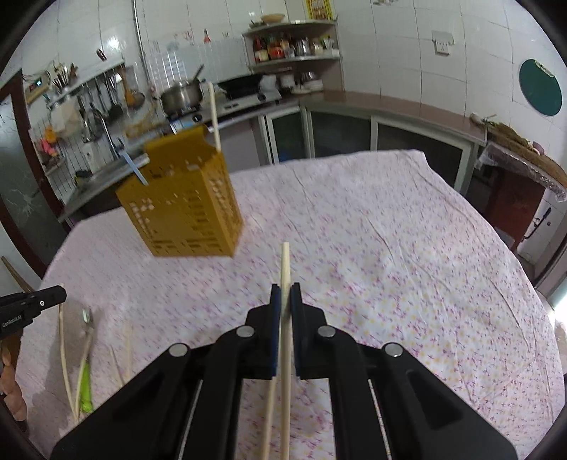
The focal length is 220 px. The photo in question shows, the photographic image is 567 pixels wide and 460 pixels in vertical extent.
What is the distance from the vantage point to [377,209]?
1.061 ft

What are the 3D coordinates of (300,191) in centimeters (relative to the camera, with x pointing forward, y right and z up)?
(39.2, 3.0, 7.5)

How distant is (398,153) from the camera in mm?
466

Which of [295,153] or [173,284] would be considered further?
[295,153]

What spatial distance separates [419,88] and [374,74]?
370 mm

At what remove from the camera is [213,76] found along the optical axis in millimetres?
1291

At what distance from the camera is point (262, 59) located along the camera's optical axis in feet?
4.412

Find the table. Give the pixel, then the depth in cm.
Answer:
(389, 247), 26.3 cm

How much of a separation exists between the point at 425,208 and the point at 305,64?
1889 millimetres

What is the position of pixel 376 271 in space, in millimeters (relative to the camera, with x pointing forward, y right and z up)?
(243, 111, -47)

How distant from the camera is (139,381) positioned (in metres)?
0.042

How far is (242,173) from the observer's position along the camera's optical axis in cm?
49.1

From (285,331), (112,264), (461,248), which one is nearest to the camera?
(285,331)

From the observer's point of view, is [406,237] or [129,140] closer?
[406,237]

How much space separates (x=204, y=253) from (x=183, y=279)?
4.9 cm

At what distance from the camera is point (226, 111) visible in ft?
3.411

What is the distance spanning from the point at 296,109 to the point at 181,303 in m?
1.360

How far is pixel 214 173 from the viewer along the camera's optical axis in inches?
9.94
